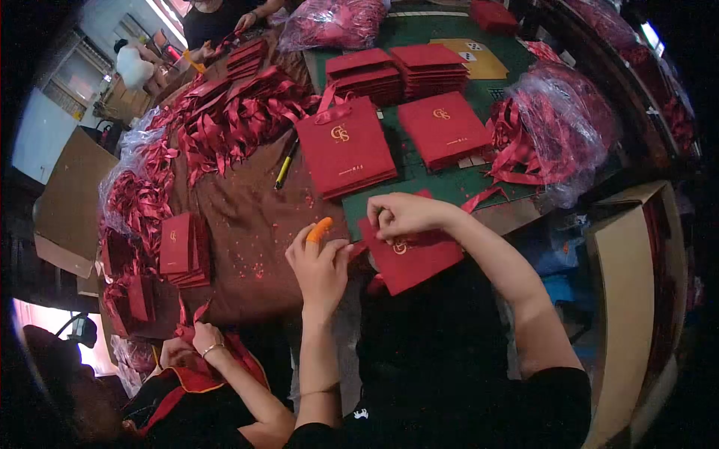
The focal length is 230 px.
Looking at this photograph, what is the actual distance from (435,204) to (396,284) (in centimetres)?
14.3

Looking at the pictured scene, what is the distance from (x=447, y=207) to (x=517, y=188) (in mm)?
194

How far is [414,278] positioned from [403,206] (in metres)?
0.12

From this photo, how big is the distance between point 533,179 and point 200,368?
0.84m

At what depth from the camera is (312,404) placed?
0.949ft

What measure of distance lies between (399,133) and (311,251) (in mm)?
285

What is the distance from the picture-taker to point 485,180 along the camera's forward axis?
0.38 m

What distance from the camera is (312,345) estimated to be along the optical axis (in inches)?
12.99

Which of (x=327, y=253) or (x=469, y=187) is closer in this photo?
(x=327, y=253)

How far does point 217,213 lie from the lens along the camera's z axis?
0.47 meters

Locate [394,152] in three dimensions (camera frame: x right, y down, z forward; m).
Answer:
(0.068, -0.138, 0.421)

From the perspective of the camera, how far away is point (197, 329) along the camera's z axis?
359 mm

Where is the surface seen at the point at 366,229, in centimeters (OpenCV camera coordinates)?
(1.2, 0.6, 39.1)

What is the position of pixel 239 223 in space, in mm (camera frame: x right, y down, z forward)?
(-262, -5, 458)

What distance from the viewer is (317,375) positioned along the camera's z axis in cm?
33.2

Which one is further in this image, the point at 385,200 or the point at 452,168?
the point at 452,168

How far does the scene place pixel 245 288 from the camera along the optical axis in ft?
1.43

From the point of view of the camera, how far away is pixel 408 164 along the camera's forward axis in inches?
16.23

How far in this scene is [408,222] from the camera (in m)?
0.32

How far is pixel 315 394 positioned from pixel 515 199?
20.12 inches
